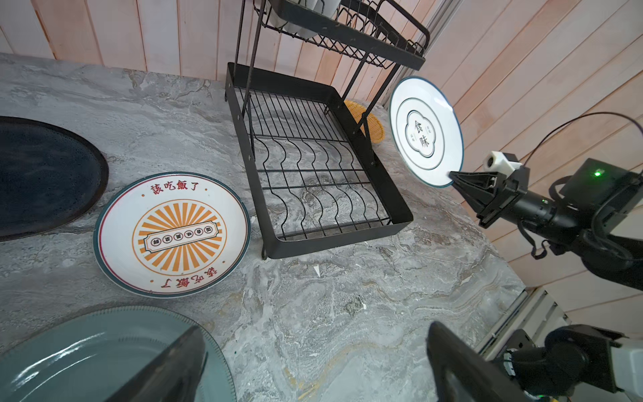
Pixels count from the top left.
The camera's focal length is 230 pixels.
Compared with the dish rack at (x=327, y=197), the black plate at (x=54, y=171) is, in distance from the camera, closer.
In the image, the sideways direction away from the dish rack at (x=327, y=197) for the gripper is left.
The correct sideways move for the gripper to avoid the cloud emblem is to the left.
